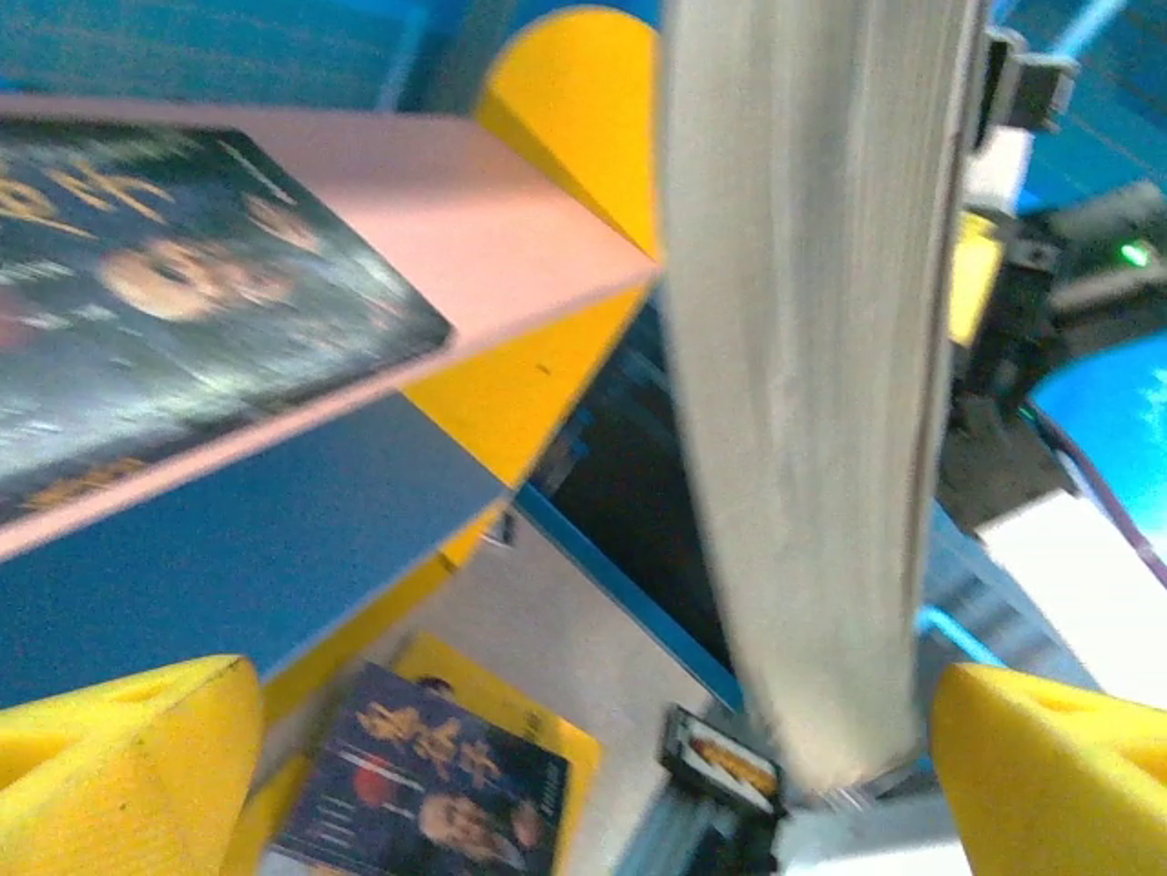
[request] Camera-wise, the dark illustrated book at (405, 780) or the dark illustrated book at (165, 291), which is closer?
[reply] The dark illustrated book at (165, 291).
